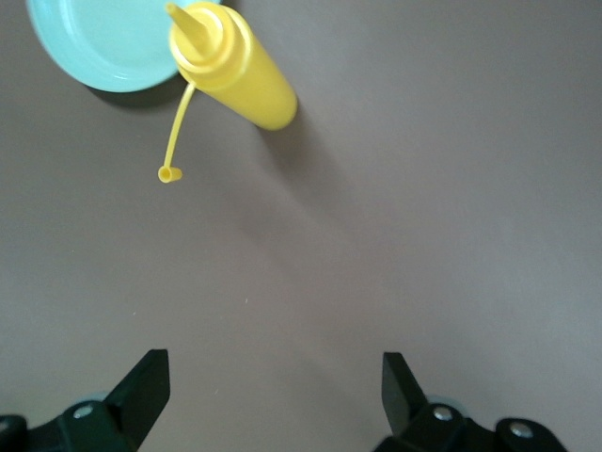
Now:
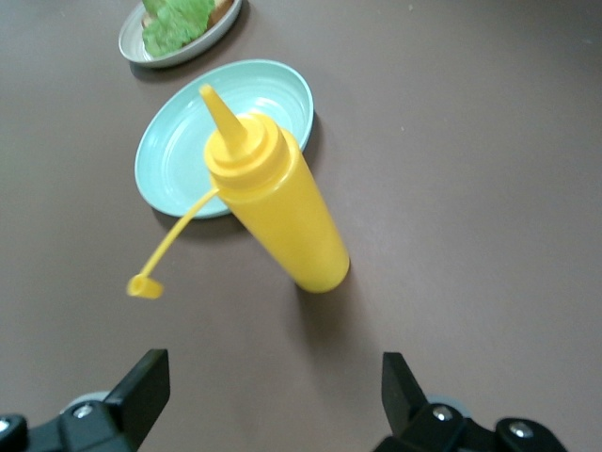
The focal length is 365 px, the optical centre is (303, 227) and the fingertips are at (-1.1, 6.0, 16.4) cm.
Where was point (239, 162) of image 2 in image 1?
[210, 59]
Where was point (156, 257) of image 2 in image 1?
[171, 151]
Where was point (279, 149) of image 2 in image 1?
[237, 36]
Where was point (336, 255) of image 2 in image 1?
[288, 98]
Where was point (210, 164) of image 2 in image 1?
[184, 63]
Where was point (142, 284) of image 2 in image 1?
[170, 173]
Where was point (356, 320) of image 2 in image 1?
[313, 143]
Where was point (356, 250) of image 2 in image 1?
[298, 84]
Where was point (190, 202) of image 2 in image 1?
[127, 72]
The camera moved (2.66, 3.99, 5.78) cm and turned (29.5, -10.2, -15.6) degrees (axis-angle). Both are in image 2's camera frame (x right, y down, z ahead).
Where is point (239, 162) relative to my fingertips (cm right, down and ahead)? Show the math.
In image 1: (210, 59)
Lens distortion: small
Corrected for the turn = (210, 59) rotated by (-29.5, 10.2, 15.6) degrees = (302, 249)
Shift in y = 249 - 162 = 87 px
Pixels from centre = 249 - 227 = 22 px
Depth = (focal length * move down - pixels from centre * move ahead) / shift = (365 * 3.99 - 22 * 5.78) / 87 = (1456.35 - 127.16) / 87 = 1329.19 / 87 = 15.3 cm
Right of the camera = (x - centre x) * depth / focal length = (239 - 303) * 15.3 / 365 = -2.7 cm
Down from the camera = (y - centre y) * depth / focal length = (162 - 227) * 15.3 / 365 = -2.7 cm
From the fingertips = (right, down, depth) - fingertips = (-2.7, -2.7, 15.3) - (-1.1, 6.0, 16.4) = (-1.6, -8.7, -1.1) cm
Would the fingertips close on that exact spot? no
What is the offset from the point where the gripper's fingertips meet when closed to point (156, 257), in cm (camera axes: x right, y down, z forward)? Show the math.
In image 1: (171, 151)
Lens distortion: small
Corrected for the turn = (171, 151) rotated by (-29.5, 10.2, 15.6) degrees = (239, 317)
Shift in x = 239 - 156 = 83 px
Pixels from centre = 239 - 303 = -64 px
Depth = (focal length * move right - pixels from centre * move ahead) / shift = (365 * 2.66 - (-64) * 5.78) / 83 = (970.9 - (-369.92)) / 83 = 1340.82 / 83 = 16.2 cm
Right of the camera = (x - centre x) * depth / focal length = (156 - 303) * 16.2 / 365 = -6.5 cm
Down from the camera = (y - centre y) * depth / focal length = (257 - 227) * 16.2 / 365 = 1.3 cm
From the fingertips = (right, down, depth) - fingertips = (-6.5, 1.3, 16.2) - (-1.1, 6.0, 16.4) = (-5.4, -4.7, -0.2) cm
Would the fingertips close on that exact spot? no
